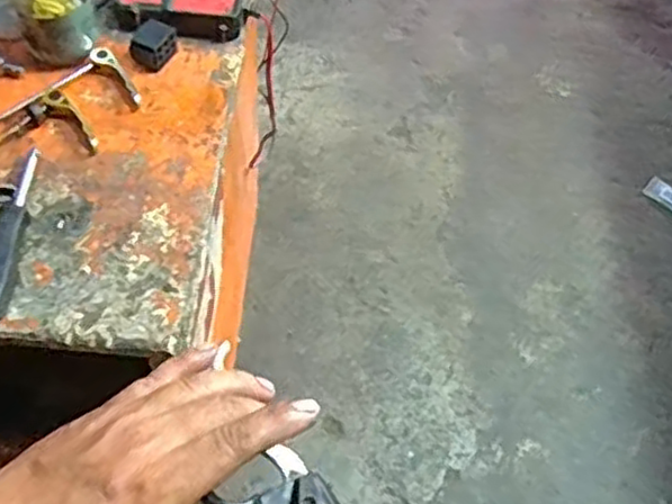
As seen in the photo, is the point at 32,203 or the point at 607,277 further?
the point at 607,277

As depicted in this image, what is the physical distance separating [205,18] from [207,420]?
37.0 cm

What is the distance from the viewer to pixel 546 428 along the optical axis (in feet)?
3.296

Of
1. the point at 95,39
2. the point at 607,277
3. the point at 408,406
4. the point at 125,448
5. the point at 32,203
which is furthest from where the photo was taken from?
the point at 607,277

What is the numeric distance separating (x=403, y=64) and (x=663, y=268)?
0.516m

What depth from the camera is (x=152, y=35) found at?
2.022ft

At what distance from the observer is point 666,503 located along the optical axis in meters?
0.975

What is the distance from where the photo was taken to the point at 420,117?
1.238 m

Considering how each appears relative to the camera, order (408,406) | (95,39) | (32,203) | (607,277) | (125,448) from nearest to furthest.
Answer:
(125,448)
(32,203)
(95,39)
(408,406)
(607,277)

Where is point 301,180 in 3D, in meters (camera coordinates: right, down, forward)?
(-0.054, -0.111, 1.161)

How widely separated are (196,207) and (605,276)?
744 millimetres

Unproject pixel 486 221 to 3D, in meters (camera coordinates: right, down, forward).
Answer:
(0.219, -0.050, 1.146)

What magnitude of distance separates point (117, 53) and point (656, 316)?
819 millimetres

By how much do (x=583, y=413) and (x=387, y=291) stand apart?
0.951 feet

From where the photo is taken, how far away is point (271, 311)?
1051 millimetres

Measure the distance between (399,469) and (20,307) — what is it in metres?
0.575

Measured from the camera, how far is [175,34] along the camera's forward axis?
2.077 feet

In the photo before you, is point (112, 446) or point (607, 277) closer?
point (112, 446)

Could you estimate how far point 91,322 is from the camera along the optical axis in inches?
20.36

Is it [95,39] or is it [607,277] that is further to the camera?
[607,277]

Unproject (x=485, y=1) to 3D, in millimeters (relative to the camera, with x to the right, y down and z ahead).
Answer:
(268, -454, 1368)

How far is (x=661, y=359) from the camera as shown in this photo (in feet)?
3.507

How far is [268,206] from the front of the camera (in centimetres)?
112.3
